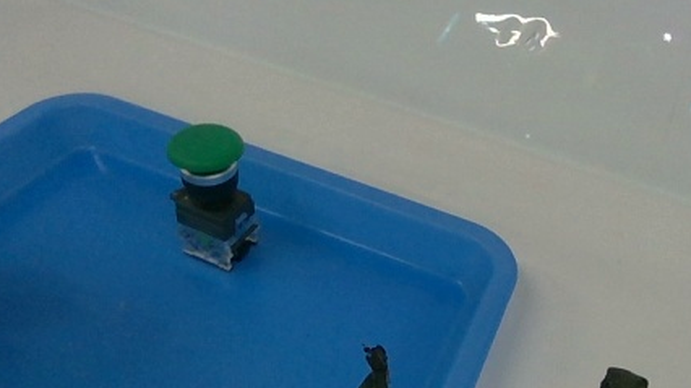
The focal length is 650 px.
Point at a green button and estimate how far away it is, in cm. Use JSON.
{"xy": [205, 150], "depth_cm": 32.5}
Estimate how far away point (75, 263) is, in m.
0.360
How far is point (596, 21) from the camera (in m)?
0.472
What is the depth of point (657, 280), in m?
0.416
